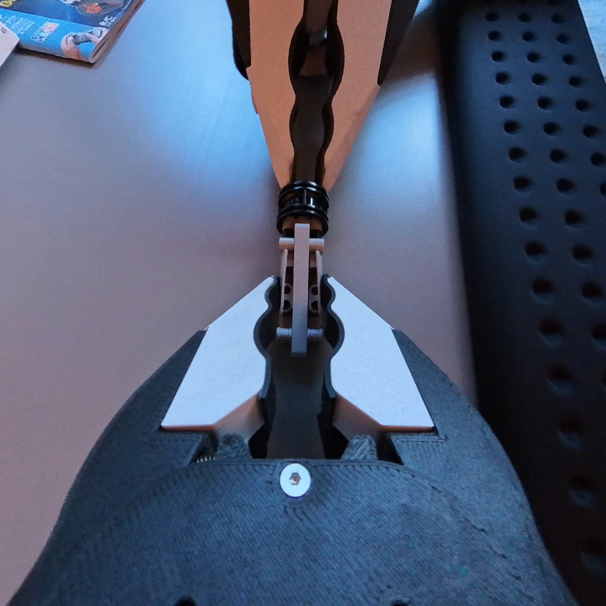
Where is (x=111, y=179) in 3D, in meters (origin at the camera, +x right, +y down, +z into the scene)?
(-0.135, -0.087, 0.179)

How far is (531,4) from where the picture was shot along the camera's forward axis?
0.191m

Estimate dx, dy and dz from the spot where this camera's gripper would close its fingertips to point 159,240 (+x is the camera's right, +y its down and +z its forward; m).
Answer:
(-0.093, -0.026, 0.012)

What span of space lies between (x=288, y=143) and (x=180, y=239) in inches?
3.51

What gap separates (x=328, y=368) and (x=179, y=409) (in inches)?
1.70

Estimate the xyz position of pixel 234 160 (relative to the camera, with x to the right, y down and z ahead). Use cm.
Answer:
(-4.9, -10.2, 18.3)

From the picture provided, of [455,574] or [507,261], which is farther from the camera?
[507,261]

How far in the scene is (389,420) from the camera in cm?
6.4

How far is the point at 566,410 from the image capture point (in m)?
0.114

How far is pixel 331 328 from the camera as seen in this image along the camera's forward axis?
4.10 inches

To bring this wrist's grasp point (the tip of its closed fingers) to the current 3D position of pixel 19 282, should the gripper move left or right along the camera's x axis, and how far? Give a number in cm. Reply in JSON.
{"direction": "left", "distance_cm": 17.5}

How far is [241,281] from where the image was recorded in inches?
6.17

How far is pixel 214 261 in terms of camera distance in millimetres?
161

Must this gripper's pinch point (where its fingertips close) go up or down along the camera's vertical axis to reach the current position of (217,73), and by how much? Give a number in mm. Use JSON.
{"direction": "up", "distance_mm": 173}

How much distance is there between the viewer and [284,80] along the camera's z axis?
0.407ft

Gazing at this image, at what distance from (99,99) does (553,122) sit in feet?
1.061

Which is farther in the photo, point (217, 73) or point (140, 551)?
point (217, 73)

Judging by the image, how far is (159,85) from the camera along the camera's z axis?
20.4 cm

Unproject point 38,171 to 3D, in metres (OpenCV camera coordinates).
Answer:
(-0.188, -0.094, 0.181)

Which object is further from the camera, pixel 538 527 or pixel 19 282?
pixel 19 282

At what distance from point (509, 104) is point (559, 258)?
113 mm

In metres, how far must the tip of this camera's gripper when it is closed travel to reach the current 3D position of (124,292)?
0.109

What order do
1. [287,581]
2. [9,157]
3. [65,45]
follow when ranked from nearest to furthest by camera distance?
[287,581]
[9,157]
[65,45]

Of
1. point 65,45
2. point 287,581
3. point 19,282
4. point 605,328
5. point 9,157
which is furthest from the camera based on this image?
point 65,45

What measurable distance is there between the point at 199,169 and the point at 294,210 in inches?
3.71

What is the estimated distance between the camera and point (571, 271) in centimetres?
13.2

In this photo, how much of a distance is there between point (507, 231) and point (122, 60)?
0.318m
